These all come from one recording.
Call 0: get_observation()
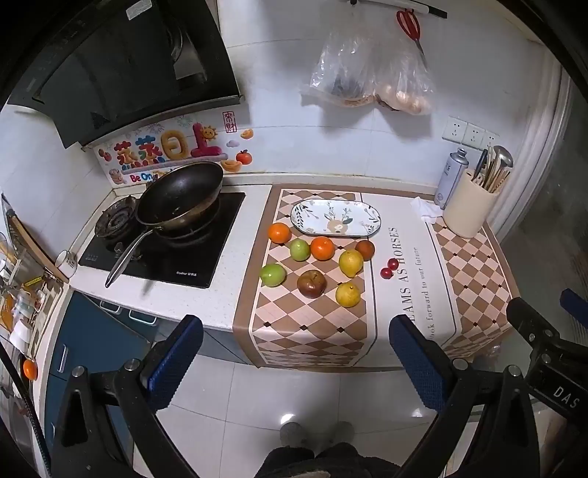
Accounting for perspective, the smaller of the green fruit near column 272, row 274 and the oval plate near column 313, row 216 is the green fruit.
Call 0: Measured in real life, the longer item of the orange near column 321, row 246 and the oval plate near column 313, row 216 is the oval plate.
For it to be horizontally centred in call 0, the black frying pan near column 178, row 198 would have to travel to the right.
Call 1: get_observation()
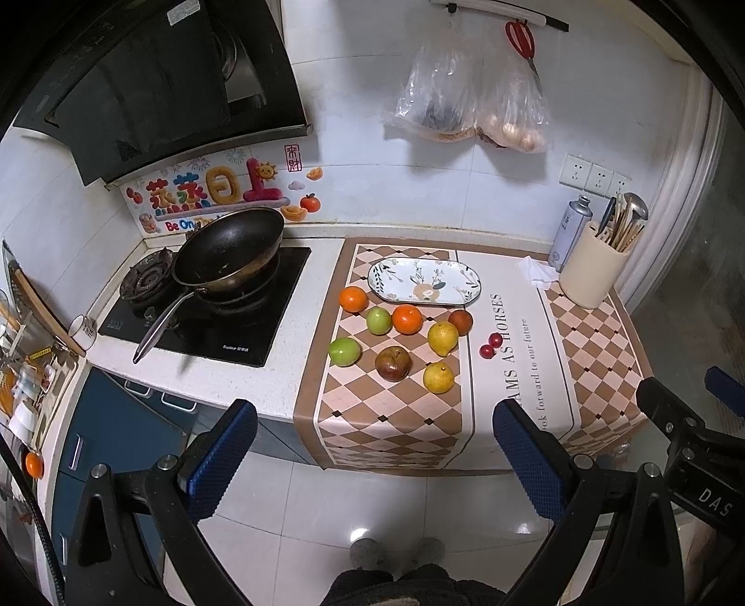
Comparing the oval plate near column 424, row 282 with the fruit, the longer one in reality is the oval plate.
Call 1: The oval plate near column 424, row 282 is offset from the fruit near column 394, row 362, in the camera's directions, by 8.9 centimetres right, 16.7 centimetres up and 19.4 centimetres forward.
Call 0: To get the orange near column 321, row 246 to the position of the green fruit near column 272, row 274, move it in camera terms 12.2 centimetres left, 6.8 centimetres down and 4.1 centimetres back.
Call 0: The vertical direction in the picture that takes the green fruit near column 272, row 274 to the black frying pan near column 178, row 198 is up.
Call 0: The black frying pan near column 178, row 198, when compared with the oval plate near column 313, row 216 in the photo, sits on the left.
